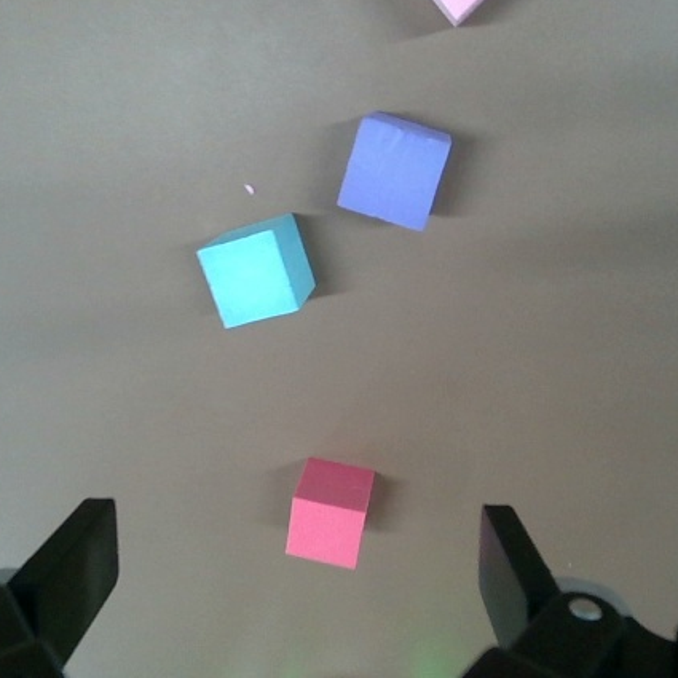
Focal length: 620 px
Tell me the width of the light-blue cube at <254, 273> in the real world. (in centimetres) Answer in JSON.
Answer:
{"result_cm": 7.7}
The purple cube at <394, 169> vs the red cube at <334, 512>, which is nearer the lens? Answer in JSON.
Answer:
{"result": "purple cube"}
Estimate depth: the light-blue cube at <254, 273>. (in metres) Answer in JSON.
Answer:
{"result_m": 0.437}
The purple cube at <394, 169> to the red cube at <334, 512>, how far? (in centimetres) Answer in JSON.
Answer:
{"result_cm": 27.8}
